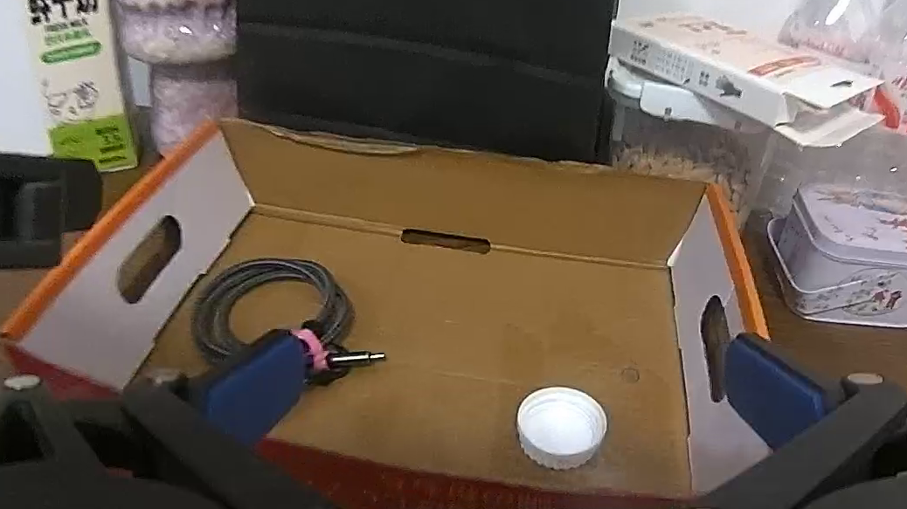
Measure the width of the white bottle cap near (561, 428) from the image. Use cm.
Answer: approx. 4.2 cm
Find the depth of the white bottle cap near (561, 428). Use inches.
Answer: approx. 11.0 in
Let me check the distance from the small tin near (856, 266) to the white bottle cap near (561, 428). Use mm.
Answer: approx. 217 mm
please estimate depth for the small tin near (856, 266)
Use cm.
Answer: approx. 36.5 cm
